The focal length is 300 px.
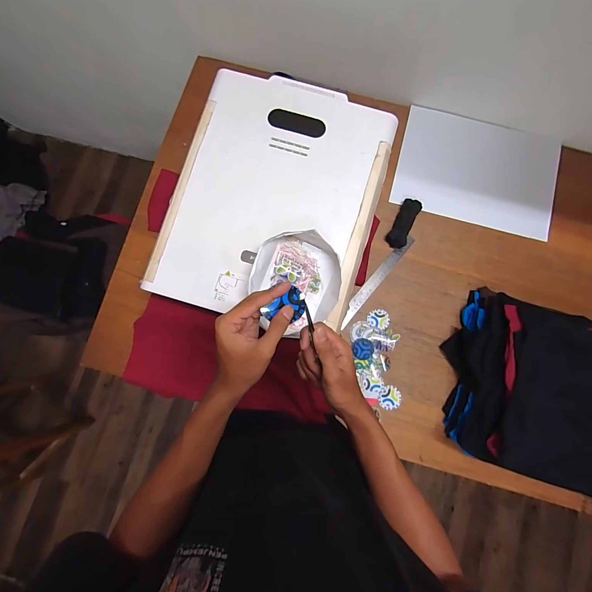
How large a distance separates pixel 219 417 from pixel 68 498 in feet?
5.315

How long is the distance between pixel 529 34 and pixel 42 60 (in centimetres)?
182.1

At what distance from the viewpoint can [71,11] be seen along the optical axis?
120.4cm

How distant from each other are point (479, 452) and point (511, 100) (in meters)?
0.887

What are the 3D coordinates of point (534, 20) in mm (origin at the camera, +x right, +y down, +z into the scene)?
(544, -628, 700)

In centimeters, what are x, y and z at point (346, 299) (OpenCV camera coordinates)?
(9.9, 0.6, 59.2)

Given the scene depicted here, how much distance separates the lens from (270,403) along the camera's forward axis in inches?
27.22

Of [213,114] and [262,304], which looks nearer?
[262,304]

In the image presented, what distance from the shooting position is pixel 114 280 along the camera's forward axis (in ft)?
2.445

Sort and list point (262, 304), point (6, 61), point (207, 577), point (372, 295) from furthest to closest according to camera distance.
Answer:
point (6, 61) > point (372, 295) > point (262, 304) > point (207, 577)

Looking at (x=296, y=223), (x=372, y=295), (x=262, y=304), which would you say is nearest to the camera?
(x=262, y=304)

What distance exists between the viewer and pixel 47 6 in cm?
116.7

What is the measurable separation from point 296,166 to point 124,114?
55.61 inches

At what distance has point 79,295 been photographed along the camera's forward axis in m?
0.938

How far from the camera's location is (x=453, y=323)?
2.449ft

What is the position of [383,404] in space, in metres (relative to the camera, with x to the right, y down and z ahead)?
(0.210, 0.261, 0.718)

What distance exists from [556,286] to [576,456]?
15.30 inches

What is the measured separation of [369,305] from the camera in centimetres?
75.5

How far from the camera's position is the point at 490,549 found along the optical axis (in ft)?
4.641

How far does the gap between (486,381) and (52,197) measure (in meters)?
2.166

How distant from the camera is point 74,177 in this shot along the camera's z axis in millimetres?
1661

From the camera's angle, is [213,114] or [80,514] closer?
[213,114]
